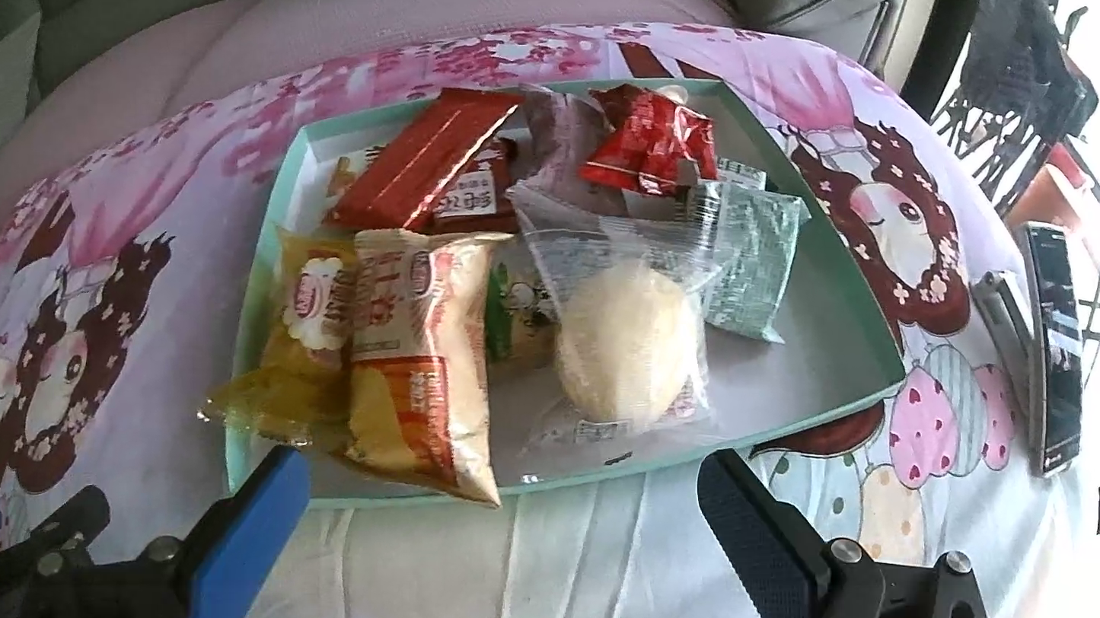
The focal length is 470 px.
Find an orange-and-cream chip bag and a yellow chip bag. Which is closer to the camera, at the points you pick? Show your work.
Orange-and-cream chip bag: pixel (421, 416), depth ≈ 13.4 cm
Yellow chip bag: pixel (298, 386), depth ≈ 15.5 cm
Comparison: 13.4 < 15.5
Closer: orange-and-cream chip bag
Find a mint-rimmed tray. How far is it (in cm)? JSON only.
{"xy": [835, 365], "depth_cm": 18.3}
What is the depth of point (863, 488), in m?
0.153
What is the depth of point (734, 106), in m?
0.264
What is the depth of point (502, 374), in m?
0.199
